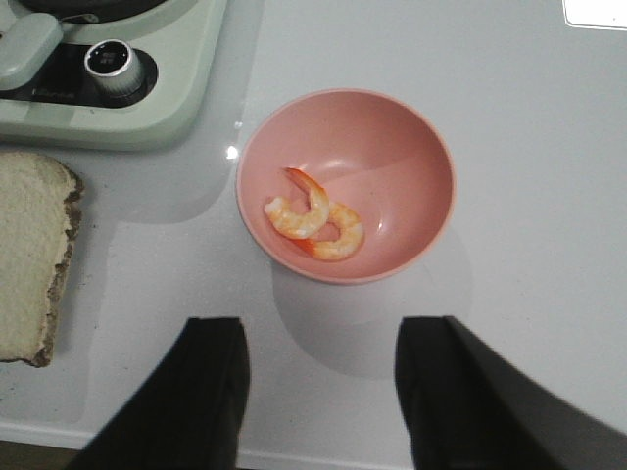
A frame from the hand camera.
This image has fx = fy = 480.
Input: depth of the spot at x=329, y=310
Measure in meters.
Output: About 0.327 m.
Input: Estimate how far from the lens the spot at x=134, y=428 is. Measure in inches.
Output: About 3.1 in.
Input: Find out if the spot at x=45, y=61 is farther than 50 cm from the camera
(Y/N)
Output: N.
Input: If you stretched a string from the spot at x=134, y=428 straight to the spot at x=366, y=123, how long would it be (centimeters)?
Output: About 28.4 cm.
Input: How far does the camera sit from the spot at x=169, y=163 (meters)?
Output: About 0.376 m.
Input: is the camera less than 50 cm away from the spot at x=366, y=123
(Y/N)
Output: Y.
